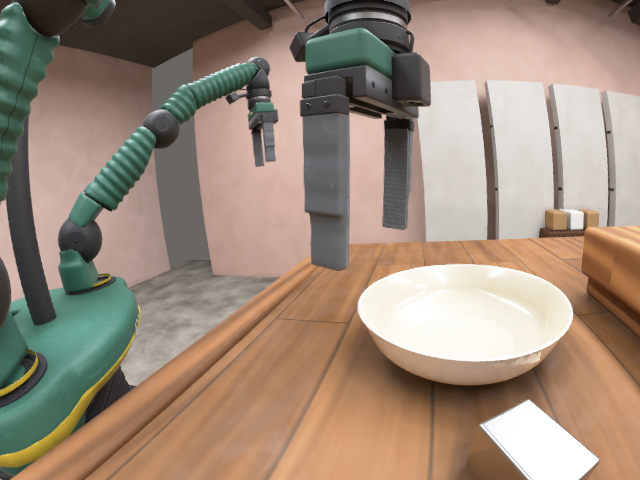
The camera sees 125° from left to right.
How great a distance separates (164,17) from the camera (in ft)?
7.987

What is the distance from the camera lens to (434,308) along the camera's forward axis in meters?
0.404

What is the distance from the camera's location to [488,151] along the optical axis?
8.242ft

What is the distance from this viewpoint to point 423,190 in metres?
2.810

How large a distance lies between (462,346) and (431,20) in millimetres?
3343

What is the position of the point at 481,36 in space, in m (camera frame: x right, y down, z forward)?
(1.684, -2.123, 2.228)

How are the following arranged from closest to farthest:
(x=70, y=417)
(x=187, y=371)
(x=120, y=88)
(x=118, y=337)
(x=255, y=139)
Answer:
(x=70, y=417) < (x=187, y=371) < (x=118, y=337) < (x=255, y=139) < (x=120, y=88)

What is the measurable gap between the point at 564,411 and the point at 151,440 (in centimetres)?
38.3

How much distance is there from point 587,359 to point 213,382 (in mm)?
440

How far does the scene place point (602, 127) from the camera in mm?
1798

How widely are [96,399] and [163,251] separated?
14.490 feet

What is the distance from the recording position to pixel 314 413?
0.803 ft

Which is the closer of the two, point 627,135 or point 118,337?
point 118,337

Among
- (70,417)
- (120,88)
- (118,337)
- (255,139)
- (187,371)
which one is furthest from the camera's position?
(120,88)

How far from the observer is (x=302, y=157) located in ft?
10.251

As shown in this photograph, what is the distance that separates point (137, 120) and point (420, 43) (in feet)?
12.987

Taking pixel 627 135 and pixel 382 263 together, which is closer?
pixel 382 263

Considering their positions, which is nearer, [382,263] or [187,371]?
[187,371]

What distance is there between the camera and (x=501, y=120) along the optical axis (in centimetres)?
218.1

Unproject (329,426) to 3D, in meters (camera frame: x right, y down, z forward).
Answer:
(0.008, 0.166, 0.226)

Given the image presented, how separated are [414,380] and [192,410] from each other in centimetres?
23.4

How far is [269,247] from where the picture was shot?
348.6cm

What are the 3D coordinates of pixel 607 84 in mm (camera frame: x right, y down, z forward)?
(3213, -1738, 1811)
